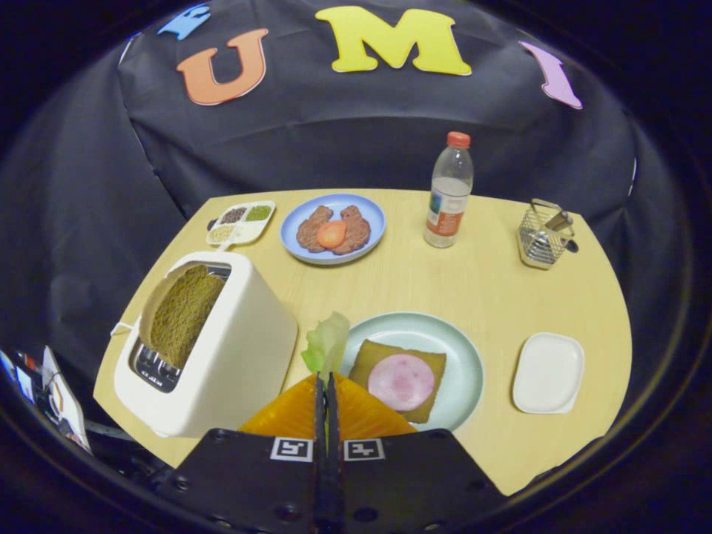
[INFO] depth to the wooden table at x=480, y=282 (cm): 36.2
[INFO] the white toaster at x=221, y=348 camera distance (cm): 15.9
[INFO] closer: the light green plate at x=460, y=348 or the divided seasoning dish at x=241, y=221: light green plate
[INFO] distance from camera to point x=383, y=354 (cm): 26.5
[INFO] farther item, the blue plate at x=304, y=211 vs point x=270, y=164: point x=270, y=164
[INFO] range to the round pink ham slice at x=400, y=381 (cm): 23.2
